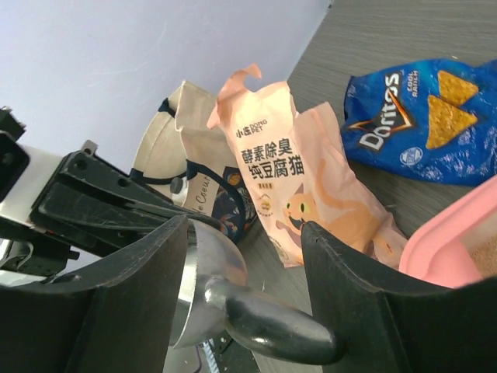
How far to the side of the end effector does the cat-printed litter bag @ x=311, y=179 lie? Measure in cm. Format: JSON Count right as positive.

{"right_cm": 7.8}

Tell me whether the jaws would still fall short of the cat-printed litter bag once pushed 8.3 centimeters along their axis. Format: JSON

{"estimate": true}

